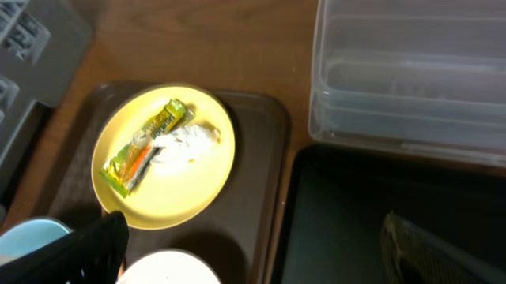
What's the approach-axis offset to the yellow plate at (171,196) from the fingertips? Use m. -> 0.181 m
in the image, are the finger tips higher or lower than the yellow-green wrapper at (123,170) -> lower
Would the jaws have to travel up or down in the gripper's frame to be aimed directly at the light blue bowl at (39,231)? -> down
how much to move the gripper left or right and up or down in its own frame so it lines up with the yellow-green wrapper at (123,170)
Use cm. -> left 15.7 cm, then down 9.2 cm
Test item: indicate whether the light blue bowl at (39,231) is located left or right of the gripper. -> left
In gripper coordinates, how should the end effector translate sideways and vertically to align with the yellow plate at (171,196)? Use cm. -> left 9.7 cm, then down 11.9 cm
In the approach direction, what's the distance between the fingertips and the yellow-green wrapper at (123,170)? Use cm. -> 19.7 cm
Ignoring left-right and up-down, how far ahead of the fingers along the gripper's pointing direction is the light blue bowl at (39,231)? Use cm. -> 14.1 cm
